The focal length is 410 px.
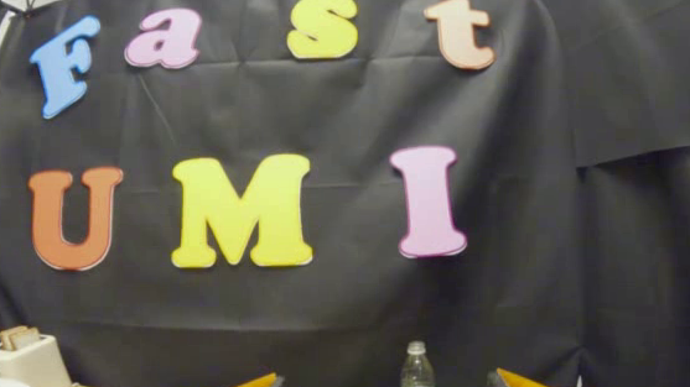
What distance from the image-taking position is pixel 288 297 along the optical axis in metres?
0.926

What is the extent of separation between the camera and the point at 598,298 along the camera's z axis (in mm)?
845

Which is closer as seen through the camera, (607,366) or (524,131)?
(607,366)

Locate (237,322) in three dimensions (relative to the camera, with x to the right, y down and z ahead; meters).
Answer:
(-0.268, 0.349, 0.900)

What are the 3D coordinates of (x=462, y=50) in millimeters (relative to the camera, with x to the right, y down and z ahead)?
(342, -496, 1091)

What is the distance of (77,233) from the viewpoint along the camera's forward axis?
0.913 metres

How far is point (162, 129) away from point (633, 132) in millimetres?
1218

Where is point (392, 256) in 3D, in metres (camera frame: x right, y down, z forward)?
(0.114, 0.174, 0.952)

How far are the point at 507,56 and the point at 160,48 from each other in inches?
40.92

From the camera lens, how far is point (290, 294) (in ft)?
3.043

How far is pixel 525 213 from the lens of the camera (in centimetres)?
97.0

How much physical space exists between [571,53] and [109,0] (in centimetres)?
154.7

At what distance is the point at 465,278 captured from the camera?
37.26 inches

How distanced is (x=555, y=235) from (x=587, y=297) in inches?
8.46

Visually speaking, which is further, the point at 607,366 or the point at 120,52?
the point at 120,52

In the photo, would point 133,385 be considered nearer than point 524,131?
Yes

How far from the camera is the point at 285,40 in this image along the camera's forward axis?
1.094m

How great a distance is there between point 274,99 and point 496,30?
2.408 ft

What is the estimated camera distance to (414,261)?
95.0 centimetres

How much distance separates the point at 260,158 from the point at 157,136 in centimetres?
30.3

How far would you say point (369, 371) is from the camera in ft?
2.936
